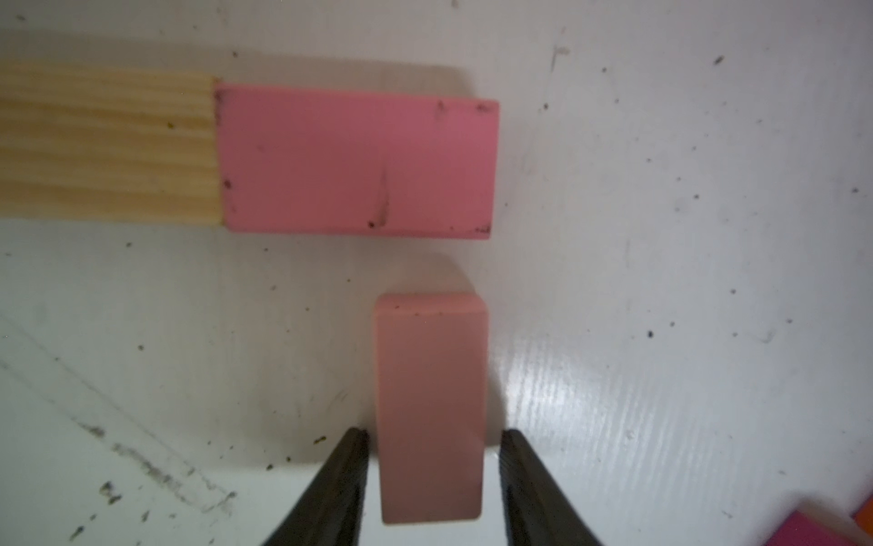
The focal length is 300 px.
**Question:** Am I, at my fingertips, closer than 210 millimeters to the yellow block at pixel x=107, y=135? True or false?
**Answer:** True.

**Question:** Give the distance from the end effector fingertips to the pale pink block at pixel x=428, y=328. Use mm.
**Answer:** 43 millimeters.

